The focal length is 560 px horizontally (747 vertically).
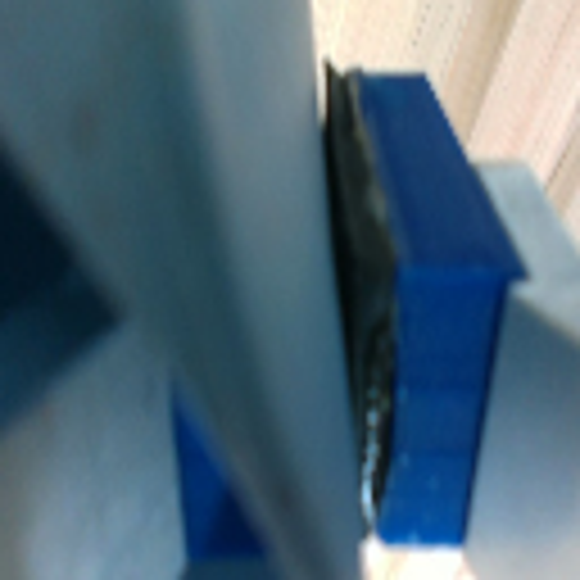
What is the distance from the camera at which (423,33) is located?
0.442 metres

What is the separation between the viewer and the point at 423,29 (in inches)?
17.33

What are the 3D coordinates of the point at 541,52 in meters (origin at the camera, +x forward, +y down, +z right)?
(0.462, -0.145, 0.205)

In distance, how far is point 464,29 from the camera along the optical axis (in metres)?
0.446

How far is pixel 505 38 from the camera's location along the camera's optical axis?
454 millimetres

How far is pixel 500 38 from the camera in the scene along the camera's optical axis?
1.488 ft

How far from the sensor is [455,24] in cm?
44.3

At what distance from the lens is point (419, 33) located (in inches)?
17.36

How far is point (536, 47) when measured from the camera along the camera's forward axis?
46.0 cm

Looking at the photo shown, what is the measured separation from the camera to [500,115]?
480 millimetres
